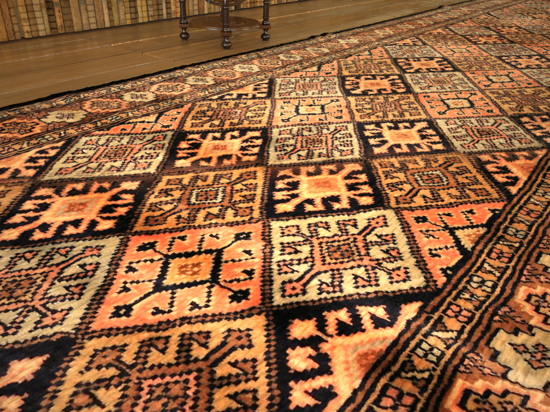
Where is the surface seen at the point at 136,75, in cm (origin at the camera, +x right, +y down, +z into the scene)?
(-142, -134, 502)

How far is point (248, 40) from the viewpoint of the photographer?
6743 millimetres

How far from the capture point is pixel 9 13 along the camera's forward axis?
5.99 meters

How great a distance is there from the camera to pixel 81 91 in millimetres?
4398

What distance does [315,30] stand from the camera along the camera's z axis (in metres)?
7.62

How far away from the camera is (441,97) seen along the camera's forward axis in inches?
182

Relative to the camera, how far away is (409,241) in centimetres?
244

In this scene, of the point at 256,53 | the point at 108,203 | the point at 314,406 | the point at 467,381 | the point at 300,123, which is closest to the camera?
the point at 314,406

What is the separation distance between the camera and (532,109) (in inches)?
173

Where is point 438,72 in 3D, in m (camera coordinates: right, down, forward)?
(1.84, -1.50, 5.47)

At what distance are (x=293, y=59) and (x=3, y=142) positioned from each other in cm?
346

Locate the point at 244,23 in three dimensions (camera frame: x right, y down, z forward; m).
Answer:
(-0.41, -2.47, 6.60)

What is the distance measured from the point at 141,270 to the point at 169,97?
251 cm

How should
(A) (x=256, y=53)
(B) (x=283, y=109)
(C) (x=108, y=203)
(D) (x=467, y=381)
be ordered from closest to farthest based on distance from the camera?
(D) (x=467, y=381), (C) (x=108, y=203), (B) (x=283, y=109), (A) (x=256, y=53)

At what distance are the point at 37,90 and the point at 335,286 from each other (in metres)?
3.70

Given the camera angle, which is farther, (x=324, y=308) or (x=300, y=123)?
(x=300, y=123)

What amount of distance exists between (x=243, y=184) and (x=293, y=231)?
588 millimetres

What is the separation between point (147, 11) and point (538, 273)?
704cm

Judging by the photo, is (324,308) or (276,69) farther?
(276,69)

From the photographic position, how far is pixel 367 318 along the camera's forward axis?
6.38ft

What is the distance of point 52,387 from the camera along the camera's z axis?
1.60 metres

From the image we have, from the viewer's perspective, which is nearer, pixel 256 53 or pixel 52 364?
pixel 52 364

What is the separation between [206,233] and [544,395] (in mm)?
1593
